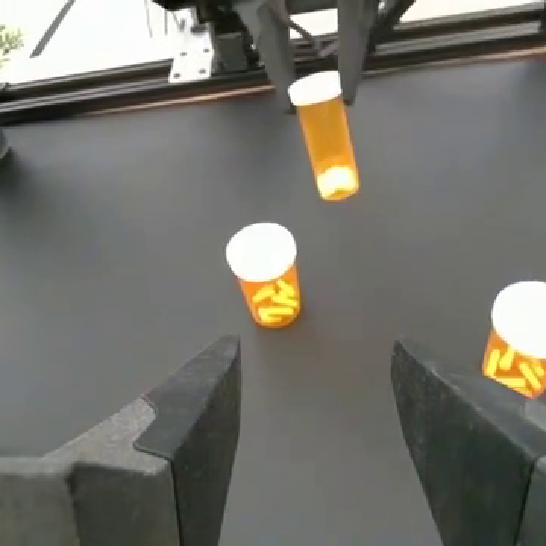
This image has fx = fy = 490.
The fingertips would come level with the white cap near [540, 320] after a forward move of 14 centimetres.
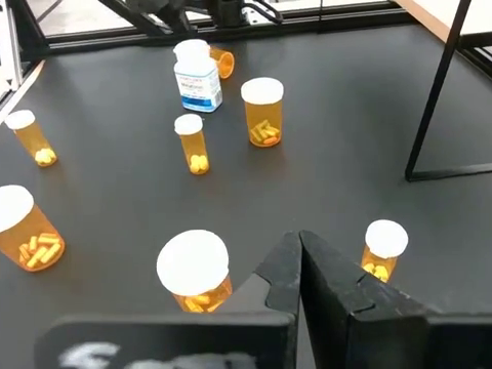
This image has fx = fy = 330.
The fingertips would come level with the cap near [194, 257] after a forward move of 9 centimetres.
